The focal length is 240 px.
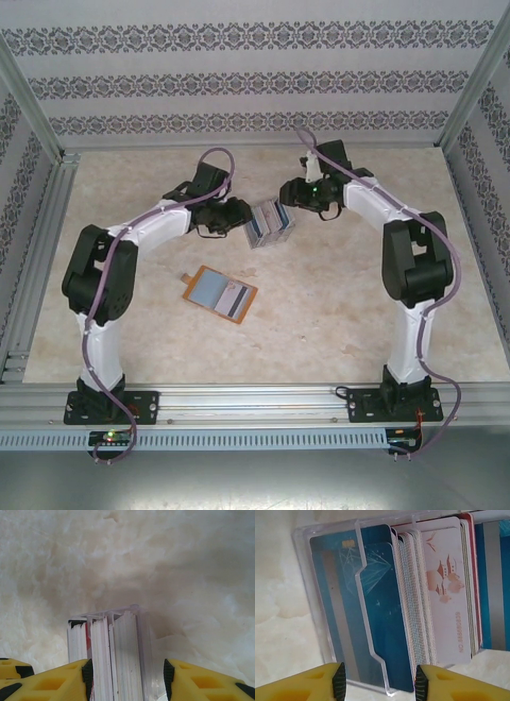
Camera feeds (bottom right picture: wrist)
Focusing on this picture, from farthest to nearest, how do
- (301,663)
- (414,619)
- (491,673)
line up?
(491,673), (301,663), (414,619)

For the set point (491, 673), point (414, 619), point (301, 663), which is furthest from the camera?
point (491, 673)

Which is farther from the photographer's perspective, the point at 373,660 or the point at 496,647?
the point at 496,647

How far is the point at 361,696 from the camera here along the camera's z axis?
0.19 metres

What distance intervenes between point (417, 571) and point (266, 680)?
0.357 ft

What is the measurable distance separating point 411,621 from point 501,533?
74mm

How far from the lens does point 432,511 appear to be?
0.20m

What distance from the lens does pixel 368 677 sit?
5.98 inches

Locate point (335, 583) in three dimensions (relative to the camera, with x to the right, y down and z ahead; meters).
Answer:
(-0.027, -0.013, 0.137)

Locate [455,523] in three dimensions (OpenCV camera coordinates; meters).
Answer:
(0.039, -0.043, 0.127)

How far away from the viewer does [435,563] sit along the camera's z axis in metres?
0.14

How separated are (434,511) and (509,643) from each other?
0.397 feet

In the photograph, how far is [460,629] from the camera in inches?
5.77

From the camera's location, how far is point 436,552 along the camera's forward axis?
134mm

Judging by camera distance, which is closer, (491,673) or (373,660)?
(373,660)

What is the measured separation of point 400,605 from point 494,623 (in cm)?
7.6

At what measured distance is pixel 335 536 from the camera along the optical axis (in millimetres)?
121

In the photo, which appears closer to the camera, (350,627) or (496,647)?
(350,627)

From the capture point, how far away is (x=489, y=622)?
6.32 inches

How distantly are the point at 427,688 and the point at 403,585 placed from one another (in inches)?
2.19

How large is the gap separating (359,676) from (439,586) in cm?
7.5

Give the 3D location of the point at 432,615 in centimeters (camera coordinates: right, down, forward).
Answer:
(2.9, 0.6, 14.4)

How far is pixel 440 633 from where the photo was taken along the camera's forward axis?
14.7 cm
